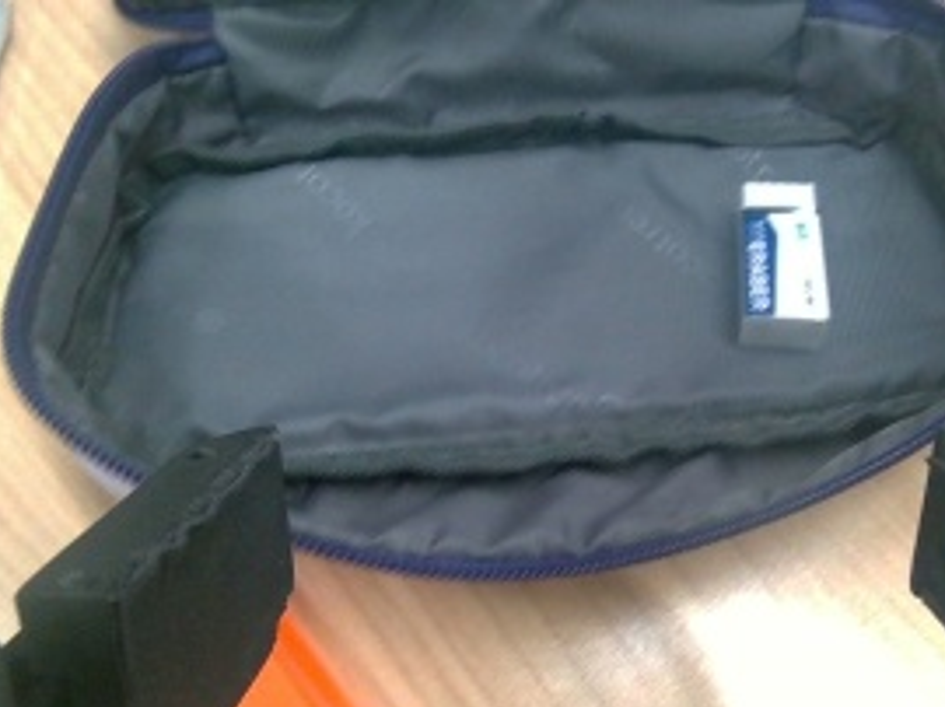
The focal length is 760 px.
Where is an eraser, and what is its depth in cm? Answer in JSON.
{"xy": [782, 260], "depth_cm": 17.3}
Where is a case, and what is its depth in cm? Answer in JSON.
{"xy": [495, 264], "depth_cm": 18.5}
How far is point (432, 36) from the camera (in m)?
0.199
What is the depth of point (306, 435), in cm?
16.4
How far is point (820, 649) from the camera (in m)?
0.157
